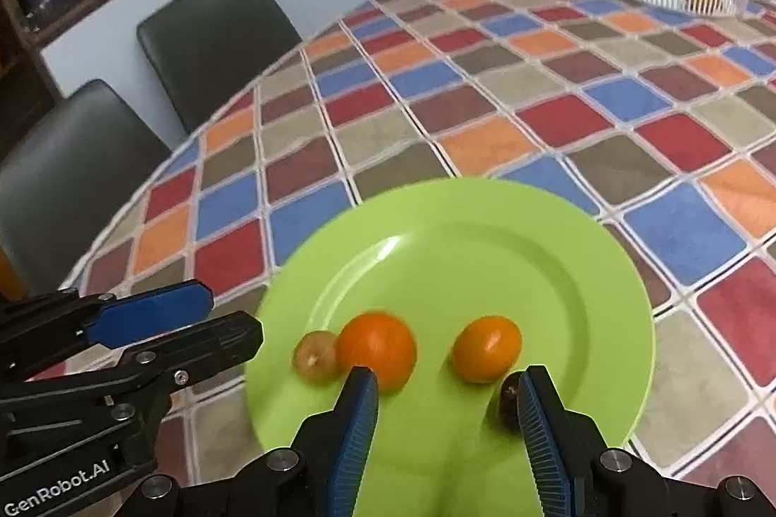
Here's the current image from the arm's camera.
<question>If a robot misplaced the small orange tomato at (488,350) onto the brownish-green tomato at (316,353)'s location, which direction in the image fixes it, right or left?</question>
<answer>Right.</answer>
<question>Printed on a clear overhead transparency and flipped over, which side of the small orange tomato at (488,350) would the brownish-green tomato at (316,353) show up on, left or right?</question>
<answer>Right.</answer>
